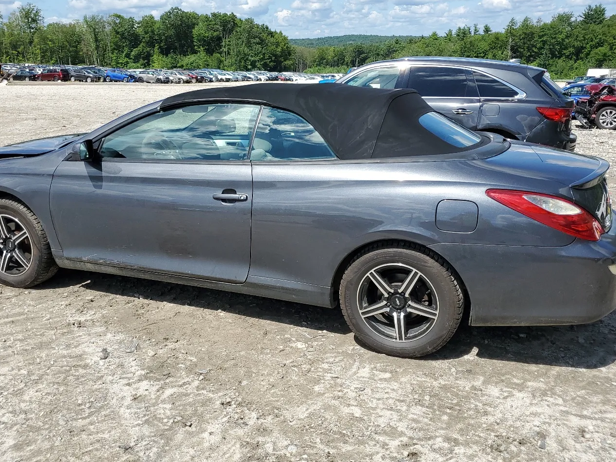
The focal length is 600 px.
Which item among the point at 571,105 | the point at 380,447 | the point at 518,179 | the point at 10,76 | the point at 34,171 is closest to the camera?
the point at 380,447

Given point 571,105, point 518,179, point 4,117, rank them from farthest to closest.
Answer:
point 4,117
point 571,105
point 518,179

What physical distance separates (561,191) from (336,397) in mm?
1698

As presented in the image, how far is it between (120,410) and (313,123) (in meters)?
2.06

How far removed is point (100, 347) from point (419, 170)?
89.8 inches

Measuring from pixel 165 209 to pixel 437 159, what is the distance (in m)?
1.82

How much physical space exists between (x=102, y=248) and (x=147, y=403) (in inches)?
59.8

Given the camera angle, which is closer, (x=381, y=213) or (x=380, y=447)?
(x=380, y=447)

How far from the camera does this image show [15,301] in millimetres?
4537

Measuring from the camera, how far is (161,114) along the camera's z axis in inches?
169

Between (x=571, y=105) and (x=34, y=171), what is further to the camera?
(x=571, y=105)

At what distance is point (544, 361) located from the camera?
3.78m

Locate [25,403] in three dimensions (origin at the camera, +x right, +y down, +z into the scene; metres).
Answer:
(-1.52, 0.93, 3.22)

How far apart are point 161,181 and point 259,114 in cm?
82

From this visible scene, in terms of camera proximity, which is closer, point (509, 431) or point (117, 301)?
point (509, 431)

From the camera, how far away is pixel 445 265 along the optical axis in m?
3.53

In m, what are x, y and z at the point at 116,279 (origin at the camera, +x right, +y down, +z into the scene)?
(-1.61, 0.40, 5.03)

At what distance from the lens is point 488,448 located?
2937 mm

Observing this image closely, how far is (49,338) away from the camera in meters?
3.95

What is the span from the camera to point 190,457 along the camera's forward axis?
284 cm

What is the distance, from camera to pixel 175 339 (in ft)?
13.1

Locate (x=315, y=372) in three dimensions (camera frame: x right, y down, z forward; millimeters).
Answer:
(42, 838, 3600)

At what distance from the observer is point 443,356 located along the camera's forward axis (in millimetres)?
3815
